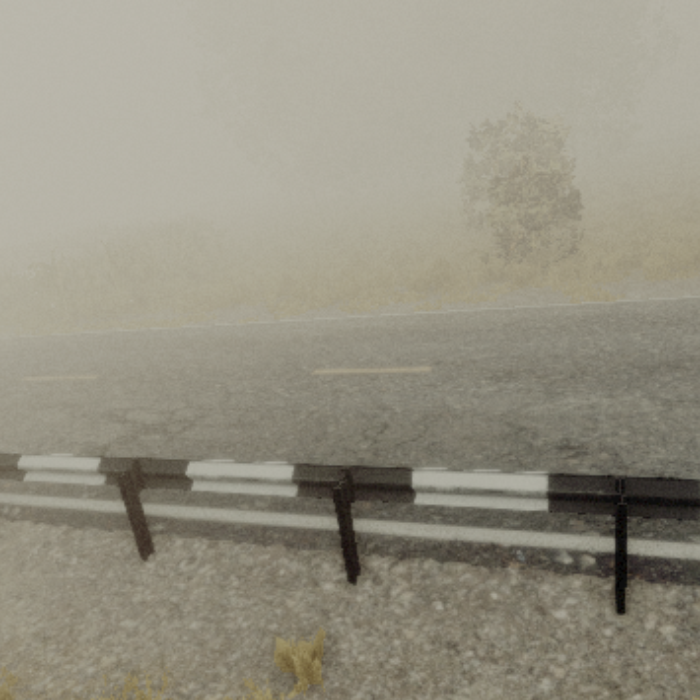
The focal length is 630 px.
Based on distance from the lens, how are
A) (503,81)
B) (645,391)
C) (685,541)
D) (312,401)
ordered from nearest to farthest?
(685,541) < (645,391) < (312,401) < (503,81)

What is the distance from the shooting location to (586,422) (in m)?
6.52

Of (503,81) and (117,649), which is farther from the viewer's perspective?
(503,81)

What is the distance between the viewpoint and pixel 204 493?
6357 mm

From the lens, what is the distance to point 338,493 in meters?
4.66

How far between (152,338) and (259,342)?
307cm

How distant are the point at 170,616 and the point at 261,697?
4.44 ft

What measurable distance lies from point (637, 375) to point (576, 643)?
13.9 feet

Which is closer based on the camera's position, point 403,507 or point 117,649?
point 117,649

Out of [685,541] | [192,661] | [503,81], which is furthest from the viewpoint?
[503,81]

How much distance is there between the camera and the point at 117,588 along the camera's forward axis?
528 cm

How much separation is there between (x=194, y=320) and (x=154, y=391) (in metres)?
5.65

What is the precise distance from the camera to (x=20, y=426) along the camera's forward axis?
29.4 feet

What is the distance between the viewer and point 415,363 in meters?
9.03

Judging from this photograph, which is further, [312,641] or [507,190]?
[507,190]

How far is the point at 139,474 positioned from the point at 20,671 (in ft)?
5.85

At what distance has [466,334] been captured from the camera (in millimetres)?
10163

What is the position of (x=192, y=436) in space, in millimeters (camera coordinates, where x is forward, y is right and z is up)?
(7714, -1967, -1096)

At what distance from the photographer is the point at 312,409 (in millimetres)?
7945

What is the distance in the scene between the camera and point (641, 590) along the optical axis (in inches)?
172
